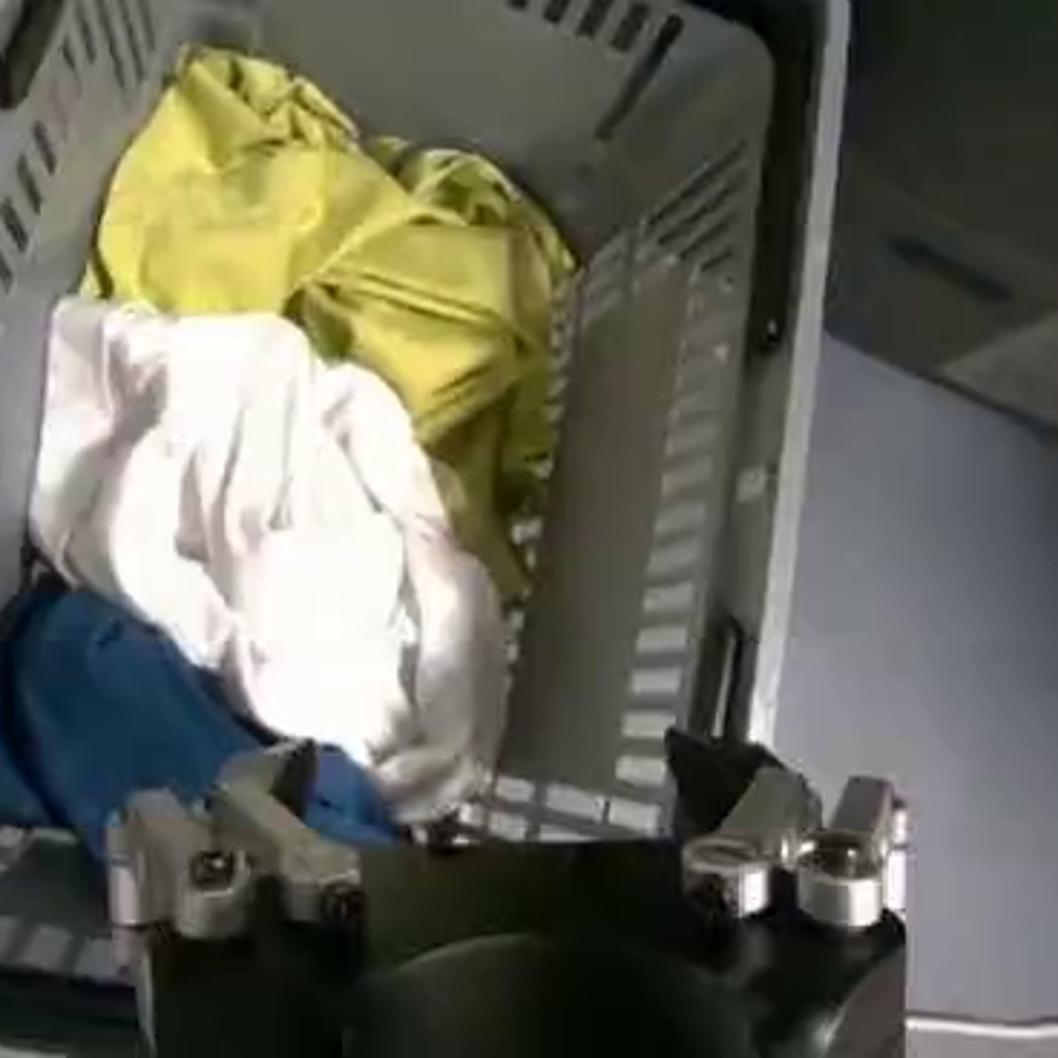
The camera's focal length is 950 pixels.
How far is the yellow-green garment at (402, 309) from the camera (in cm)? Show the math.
Real size ~ 28.2 cm
Edges: (147, 126), (541, 410)
Size in pixels = sqrt((541 - 147)**2 + (410 - 126)**2) = 486 px
Distance from the camera = focal length * real size / size in pixels = 950 * 28.2 / 486 = 55.1 cm
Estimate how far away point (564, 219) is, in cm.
62.0
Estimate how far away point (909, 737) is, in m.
0.69
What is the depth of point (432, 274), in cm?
56.7
